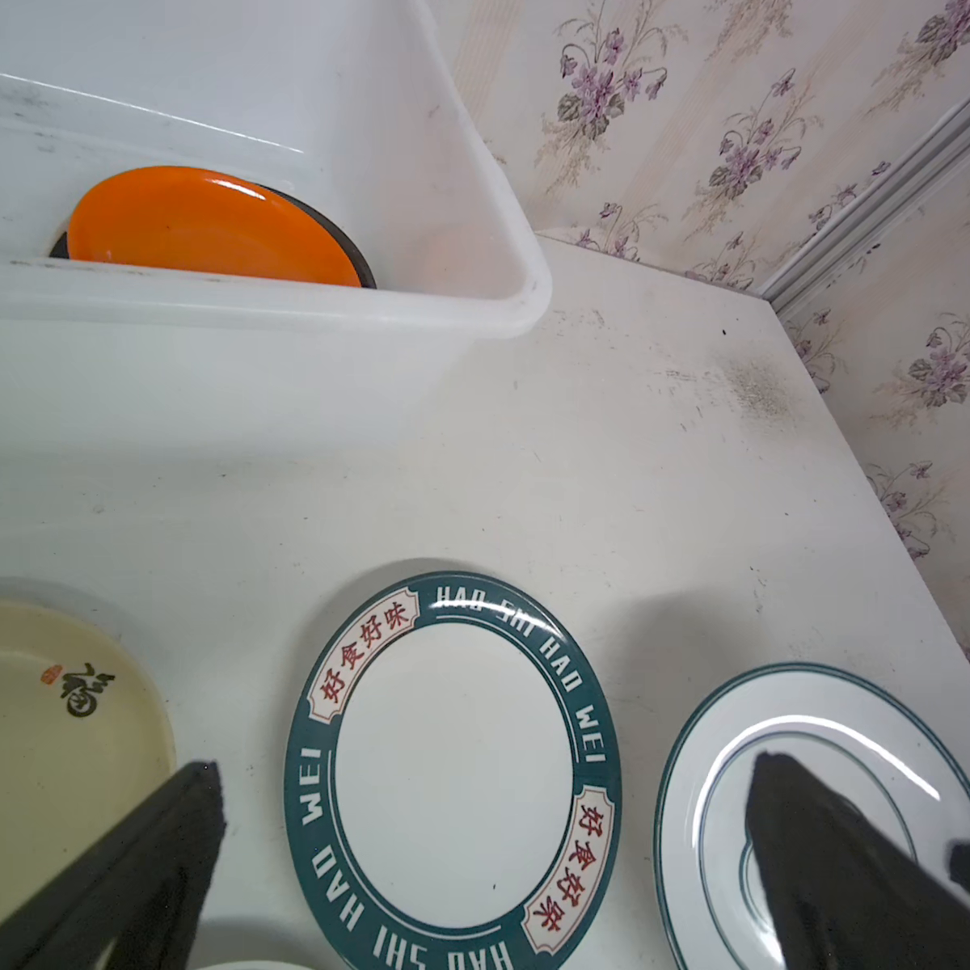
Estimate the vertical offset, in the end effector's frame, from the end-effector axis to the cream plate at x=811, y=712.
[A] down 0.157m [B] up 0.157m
[A]
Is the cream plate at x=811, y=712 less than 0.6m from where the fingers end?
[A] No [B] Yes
[B]
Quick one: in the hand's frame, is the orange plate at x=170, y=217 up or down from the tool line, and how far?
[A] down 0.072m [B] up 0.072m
[B]
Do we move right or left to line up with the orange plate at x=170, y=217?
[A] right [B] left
[B]
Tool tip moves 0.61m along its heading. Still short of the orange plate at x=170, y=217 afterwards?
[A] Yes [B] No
[B]
